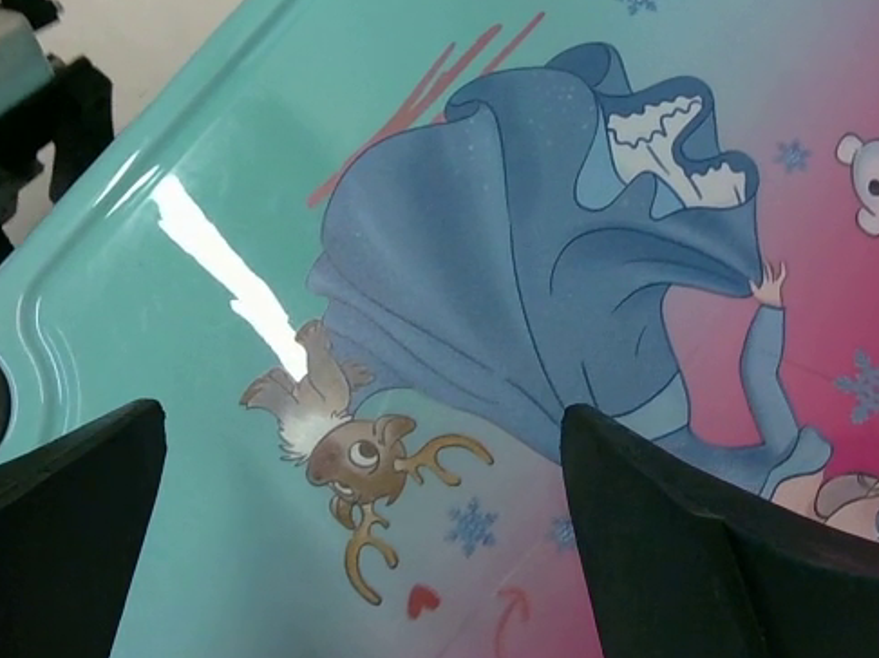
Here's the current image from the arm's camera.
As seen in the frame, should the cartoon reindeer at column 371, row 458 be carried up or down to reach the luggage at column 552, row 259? Up.
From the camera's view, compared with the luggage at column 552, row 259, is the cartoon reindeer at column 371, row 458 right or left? Left.
